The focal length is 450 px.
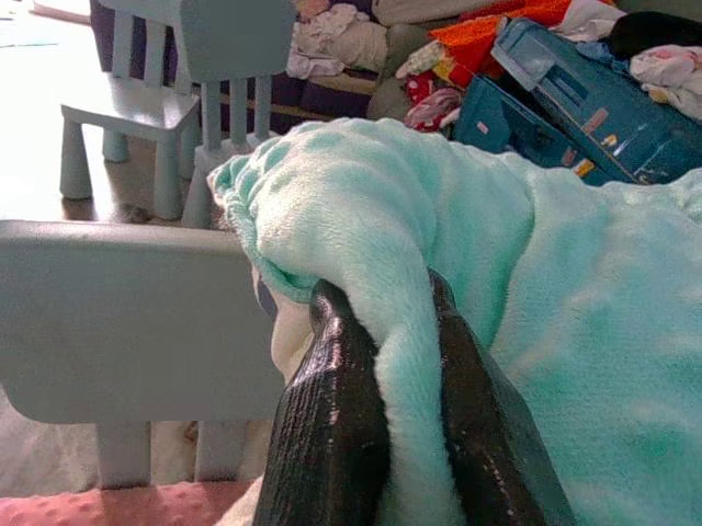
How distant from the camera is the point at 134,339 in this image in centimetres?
35.3

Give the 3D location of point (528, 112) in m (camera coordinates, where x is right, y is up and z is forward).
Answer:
(0.370, 0.326, 0.951)

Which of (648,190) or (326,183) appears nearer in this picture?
(326,183)

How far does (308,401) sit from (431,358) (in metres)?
0.02

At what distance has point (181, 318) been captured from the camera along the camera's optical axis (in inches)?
13.80

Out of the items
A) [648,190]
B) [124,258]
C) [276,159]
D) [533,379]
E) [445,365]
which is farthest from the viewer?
[124,258]

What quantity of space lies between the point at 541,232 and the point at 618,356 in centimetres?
4.2

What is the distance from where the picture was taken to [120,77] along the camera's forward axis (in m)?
1.36

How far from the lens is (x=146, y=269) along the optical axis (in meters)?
0.32

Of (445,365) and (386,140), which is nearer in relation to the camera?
(445,365)

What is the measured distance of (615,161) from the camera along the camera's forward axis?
75.2cm

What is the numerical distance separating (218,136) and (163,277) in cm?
92.4

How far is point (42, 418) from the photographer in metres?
0.38

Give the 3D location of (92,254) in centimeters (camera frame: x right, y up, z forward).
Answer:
(-18.2, 0.7, 30.8)

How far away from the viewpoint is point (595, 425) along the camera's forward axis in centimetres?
8.5

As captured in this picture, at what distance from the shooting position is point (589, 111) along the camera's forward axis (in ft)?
2.71

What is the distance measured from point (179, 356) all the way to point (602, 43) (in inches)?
39.38

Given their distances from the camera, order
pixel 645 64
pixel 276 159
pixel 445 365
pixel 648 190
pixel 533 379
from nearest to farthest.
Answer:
pixel 445 365, pixel 533 379, pixel 276 159, pixel 648 190, pixel 645 64

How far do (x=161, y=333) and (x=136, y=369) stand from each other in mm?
46

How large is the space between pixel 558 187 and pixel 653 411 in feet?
0.28

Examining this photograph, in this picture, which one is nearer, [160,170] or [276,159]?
[276,159]

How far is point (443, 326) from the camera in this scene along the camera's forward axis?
2.73 inches

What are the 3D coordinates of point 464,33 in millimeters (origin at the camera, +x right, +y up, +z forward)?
(302, 641, 1229)
